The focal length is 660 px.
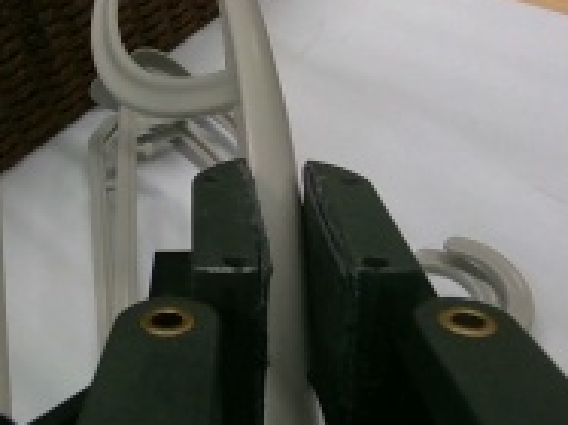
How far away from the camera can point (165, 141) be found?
1.321 feet

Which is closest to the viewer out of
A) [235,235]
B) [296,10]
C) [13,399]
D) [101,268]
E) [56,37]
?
[235,235]

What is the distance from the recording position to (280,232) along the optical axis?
0.107 metres

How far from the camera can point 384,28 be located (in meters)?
0.473

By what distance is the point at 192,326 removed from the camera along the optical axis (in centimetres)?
7.1

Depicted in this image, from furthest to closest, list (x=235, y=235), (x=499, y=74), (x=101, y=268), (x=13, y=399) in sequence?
(x=499, y=74)
(x=101, y=268)
(x=13, y=399)
(x=235, y=235)

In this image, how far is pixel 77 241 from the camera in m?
0.362

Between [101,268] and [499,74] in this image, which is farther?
[499,74]

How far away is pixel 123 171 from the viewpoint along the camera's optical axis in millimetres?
389

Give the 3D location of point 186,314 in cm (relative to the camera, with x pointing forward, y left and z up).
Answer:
(7.3, 1.1, -1.1)

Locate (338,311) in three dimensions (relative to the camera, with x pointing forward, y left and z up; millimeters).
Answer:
(83, -6, -12)

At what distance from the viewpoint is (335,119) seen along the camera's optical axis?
415 millimetres

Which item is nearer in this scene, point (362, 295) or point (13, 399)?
point (362, 295)

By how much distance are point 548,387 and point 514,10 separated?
46.1 cm

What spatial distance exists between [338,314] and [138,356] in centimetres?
2.7

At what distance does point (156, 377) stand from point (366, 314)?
0.091ft

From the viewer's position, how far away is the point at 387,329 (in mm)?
81

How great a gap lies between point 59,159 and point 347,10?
23.9cm

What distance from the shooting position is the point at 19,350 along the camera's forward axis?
0.318 meters

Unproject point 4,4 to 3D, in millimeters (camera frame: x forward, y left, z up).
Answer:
(346, 155, 115)

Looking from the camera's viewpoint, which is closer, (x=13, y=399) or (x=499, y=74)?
(x=13, y=399)
